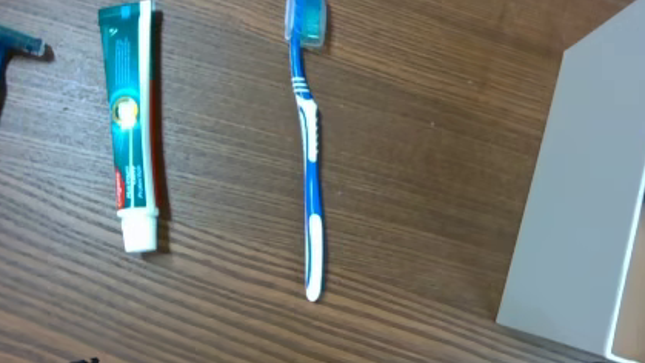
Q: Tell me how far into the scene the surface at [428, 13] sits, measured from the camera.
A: About 0.320 meters.
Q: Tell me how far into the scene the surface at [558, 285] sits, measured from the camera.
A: About 0.244 meters.
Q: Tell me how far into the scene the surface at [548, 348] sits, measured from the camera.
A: About 0.293 meters.
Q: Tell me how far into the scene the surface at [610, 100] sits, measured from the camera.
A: About 0.251 meters.
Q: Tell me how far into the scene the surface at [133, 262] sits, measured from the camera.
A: About 0.283 meters.
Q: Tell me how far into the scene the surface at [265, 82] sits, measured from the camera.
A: About 0.305 meters.
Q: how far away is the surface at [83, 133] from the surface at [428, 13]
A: Around 0.220 meters, point to point.
